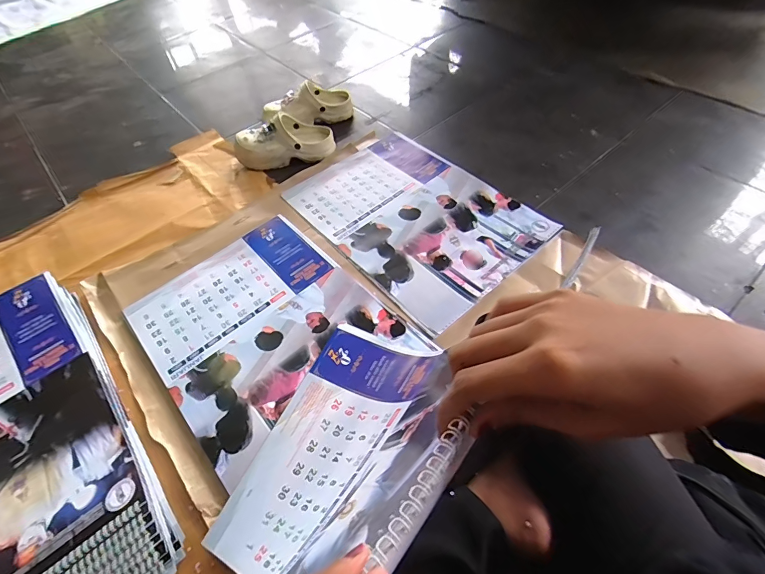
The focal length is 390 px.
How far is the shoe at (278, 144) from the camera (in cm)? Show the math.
Edges: (233, 147), (332, 131)
Actual size across the line of sight ≈ 26.0 cm
Size in pixels = √((332 - 233)² + (147 - 131)²) = 100 px
Distance = focal length · actual size / size in pixels = 390 · 26.0 / 100 = 101.4 cm
